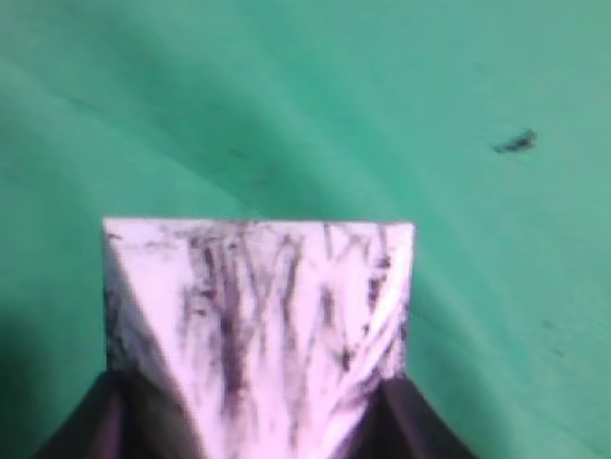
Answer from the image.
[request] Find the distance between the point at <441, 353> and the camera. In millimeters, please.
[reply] 278mm
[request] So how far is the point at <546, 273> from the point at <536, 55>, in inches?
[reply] 3.5in
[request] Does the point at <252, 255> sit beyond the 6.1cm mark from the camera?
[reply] Yes
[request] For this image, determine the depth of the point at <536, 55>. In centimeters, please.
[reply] 28.6cm
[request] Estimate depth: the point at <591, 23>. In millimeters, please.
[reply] 288mm
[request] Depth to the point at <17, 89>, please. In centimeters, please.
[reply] 25.9cm
